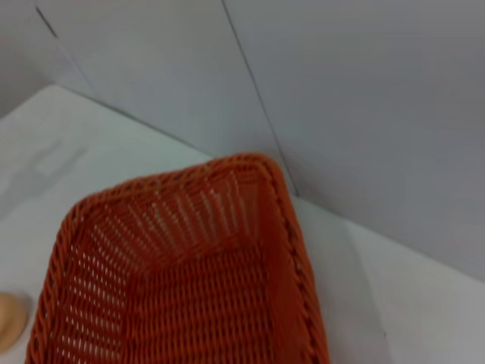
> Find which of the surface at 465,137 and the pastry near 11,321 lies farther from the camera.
pastry near 11,321
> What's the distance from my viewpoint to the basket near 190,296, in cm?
42.3
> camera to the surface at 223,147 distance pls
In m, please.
0.514
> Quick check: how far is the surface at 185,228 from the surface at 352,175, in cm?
16.6
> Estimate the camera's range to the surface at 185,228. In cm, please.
43.7
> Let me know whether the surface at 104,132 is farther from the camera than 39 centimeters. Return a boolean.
True
